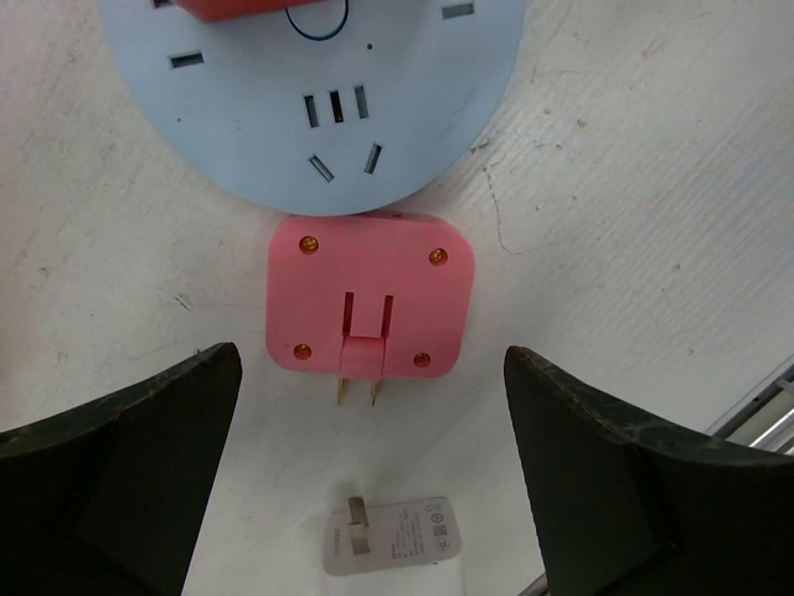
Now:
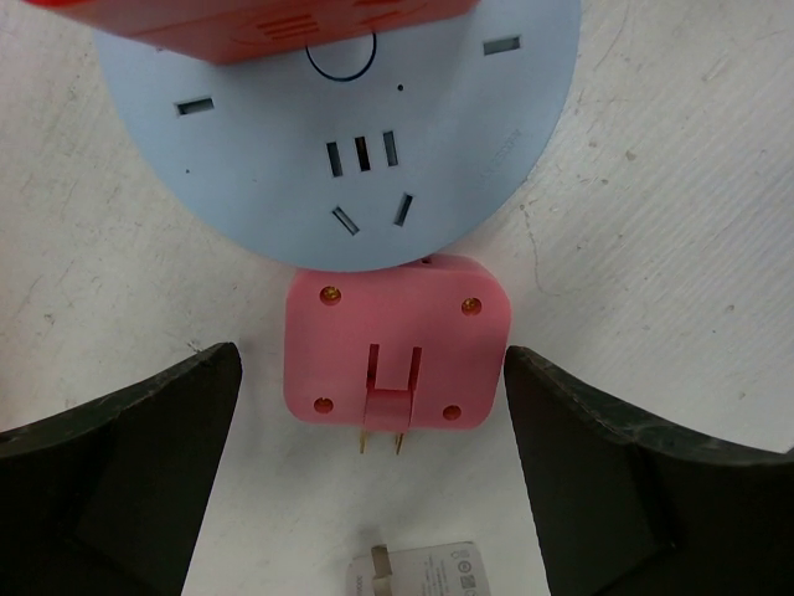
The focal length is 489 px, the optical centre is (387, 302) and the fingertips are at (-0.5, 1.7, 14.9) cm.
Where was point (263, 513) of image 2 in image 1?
[246, 467]
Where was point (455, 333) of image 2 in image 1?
[424, 282]
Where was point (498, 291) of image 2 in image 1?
[462, 243]
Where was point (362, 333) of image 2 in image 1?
[338, 281]
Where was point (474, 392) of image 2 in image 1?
[442, 341]
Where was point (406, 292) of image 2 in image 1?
[378, 243]
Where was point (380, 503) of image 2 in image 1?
[357, 457]
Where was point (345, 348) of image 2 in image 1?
[322, 296]
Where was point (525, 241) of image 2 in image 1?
[488, 202]
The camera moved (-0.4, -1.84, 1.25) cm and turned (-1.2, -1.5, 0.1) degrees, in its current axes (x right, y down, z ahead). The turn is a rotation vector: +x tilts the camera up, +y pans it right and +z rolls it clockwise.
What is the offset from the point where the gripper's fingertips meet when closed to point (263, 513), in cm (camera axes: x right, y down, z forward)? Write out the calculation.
Same point in image 1: (246, 467)
Lens distortion: small
Corrected for the turn = (246, 467) rotated by (1.2, 1.5, -0.1) degrees = (261, 455)
Disparity in y = 455 − 513 = -58 px
Pixels from centre = 455 − 302 = 153 px
Depth = (focal length × move down − pixels from centre × move ahead) ÷ disparity = (489 × (-1.84) − 153 × 1.25) ÷ (-58) = (-899.76 − 191.25) ÷ (-58) = -1091.01 ÷ (-58) = 18.8 cm
Right of the camera = (x − centre x) × depth ÷ focal length = (263 − 387) × 18.8 ÷ 489 = -4.8 cm
Down from the camera = (y − centre y) × depth ÷ focal length = (513 − 302) × 18.8 ÷ 489 = 8.1 cm
From the fingertips = (right, down, depth) − fingertips = (-4.8, 8.1, 18.8) − (-0.5, 1.7, 14.9) = (-4.3, 6.4, 3.9) cm
Between the fingers? no
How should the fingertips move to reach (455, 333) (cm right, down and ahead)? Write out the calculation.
Same point in image 1: (424, 282)
Lens distortion: small
Corrected for the turn = (424, 282) rotated by (1.2, 1.5, -0.1) degrees = (437, 272)
Disparity in y = 272 − 333 = -61 px
Pixels from centre = 272 − 302 = -30 px
Depth = (focal length × move down − pixels from centre × move ahead) ÷ disparity = (489 × (-1.84) − (-30) × 1.25) ÷ (-61) = (-899.76 − (-37.5)) ÷ (-61) = -862.26 ÷ (-61) = 14.1 cm
Right of the camera = (x − centre x) × depth ÷ focal length = (455 − 387) × 14.1 ÷ 489 = 2.0 cm
Down from the camera = (y − centre y) × depth ÷ focal length = (333 − 302) × 14.1 ÷ 489 = 0.9 cm
From the fingertips = (right, down, depth) − fingertips = (2.0, 0.9, 14.1) − (-0.5, 1.7, 14.9) = (2.5, -0.8, -0.8) cm
Between the fingers? maybe
